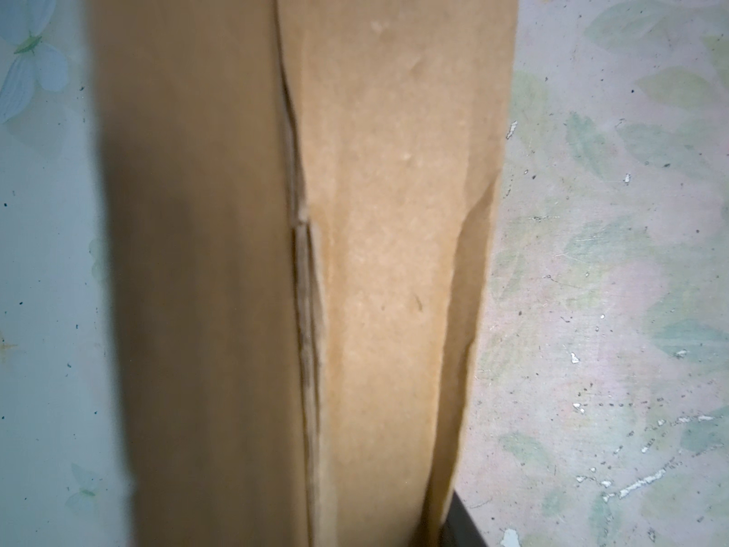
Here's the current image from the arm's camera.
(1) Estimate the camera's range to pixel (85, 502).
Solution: 0.273 metres.
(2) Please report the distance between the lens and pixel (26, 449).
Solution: 0.287 metres.
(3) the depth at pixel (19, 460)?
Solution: 0.288 metres.
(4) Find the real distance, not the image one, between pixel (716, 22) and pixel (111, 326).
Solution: 0.483 metres.
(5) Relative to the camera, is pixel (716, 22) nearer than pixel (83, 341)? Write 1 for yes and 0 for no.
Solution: 1
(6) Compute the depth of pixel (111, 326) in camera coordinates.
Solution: 0.273 metres.
